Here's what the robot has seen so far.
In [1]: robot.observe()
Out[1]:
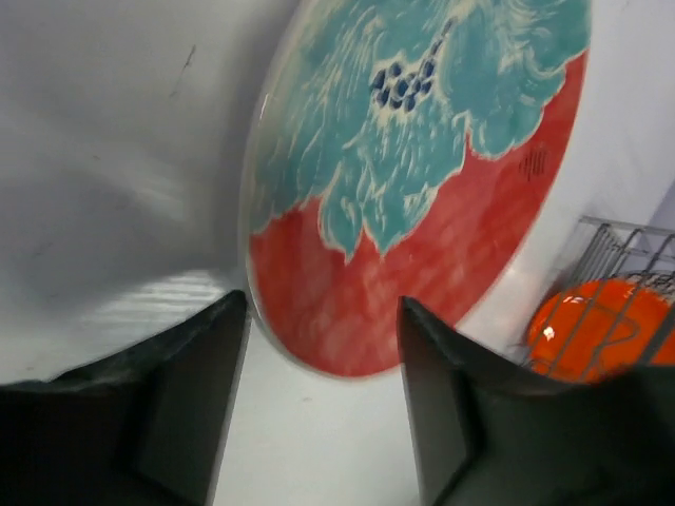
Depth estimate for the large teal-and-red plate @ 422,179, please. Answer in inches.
I'd say 7.9 inches.
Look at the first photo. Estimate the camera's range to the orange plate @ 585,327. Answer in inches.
That's 17.4 inches.
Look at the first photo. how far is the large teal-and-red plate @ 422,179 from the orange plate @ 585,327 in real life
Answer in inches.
About 13.8 inches apart.
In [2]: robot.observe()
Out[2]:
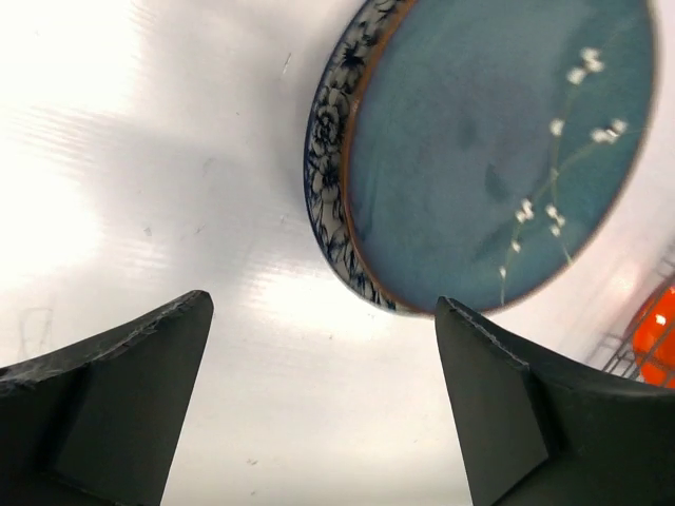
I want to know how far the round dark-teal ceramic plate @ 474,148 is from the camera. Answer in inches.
Somewhere near 9.6 inches.
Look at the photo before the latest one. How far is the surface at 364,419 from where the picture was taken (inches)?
11.6 inches, roughly.
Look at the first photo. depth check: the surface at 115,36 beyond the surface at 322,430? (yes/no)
no
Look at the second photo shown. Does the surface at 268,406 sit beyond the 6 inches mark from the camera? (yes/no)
yes
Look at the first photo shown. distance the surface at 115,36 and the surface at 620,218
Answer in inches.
I get 24.1 inches.
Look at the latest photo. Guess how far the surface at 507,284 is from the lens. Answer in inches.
The surface at 507,284 sits about 11.2 inches away.
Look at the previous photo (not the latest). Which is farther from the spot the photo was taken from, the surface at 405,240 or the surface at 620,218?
the surface at 620,218
